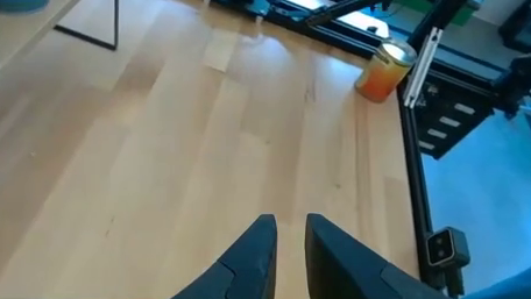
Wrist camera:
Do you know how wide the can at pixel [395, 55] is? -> 0.065 meters
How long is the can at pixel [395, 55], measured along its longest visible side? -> 0.112 meters
